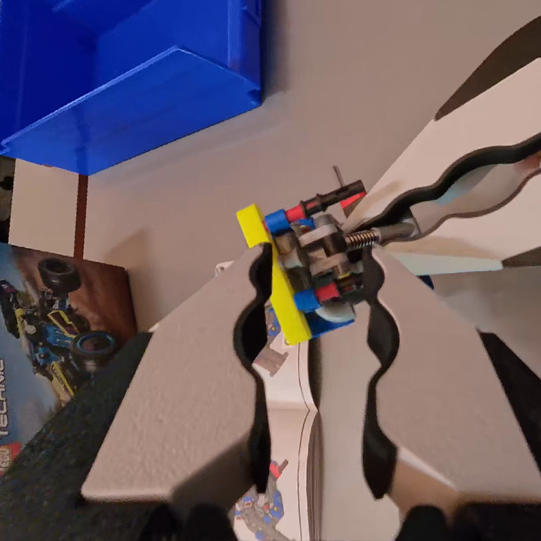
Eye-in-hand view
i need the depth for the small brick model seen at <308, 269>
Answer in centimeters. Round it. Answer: 16 cm
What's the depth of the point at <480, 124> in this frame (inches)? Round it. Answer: 6 in
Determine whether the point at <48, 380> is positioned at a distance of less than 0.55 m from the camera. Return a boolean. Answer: True
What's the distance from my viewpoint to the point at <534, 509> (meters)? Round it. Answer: 0.06 m
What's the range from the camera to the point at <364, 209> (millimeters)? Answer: 172 mm
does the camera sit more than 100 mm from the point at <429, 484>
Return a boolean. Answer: False
